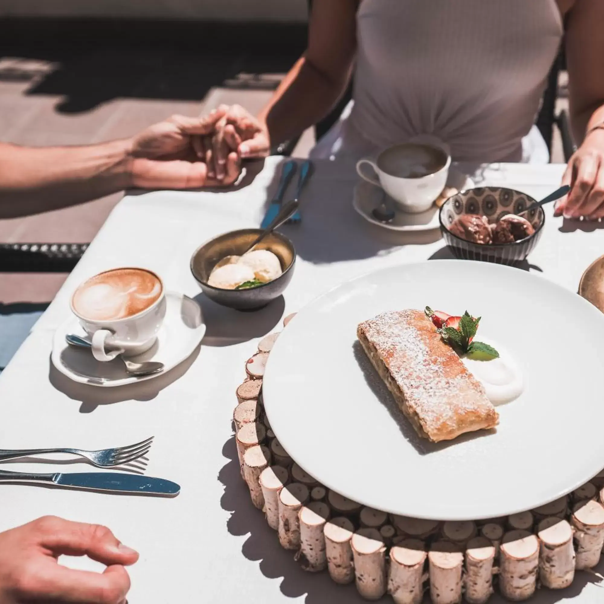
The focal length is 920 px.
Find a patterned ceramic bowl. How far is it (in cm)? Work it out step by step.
Position in the image: (493, 213)
Edge pixels: (438, 216), (542, 227)
Size in pixels = √((542 - 438)² + (227 - 216)²) = 105 px
True size ≈ 11.6 cm
Distance = focal length · true size / size in pixels = 920 · 11.6 / 105 = 101.6 cm
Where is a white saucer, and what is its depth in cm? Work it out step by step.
Position in the image: (163, 349)
Edge pixels: (54, 366), (203, 326)
Size in pixels = √((203 - 54)² + (366 - 326)²) = 154 px
True size ≈ 15.4 cm
Distance = focal length · true size / size in pixels = 920 · 15.4 / 154 = 92.0 cm
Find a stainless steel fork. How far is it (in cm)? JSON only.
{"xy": [88, 454], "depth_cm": 82.6}
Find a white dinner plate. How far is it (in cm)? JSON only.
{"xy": [470, 464], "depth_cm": 74.8}
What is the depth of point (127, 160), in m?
1.186
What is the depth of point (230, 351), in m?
0.936
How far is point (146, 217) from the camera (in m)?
1.127
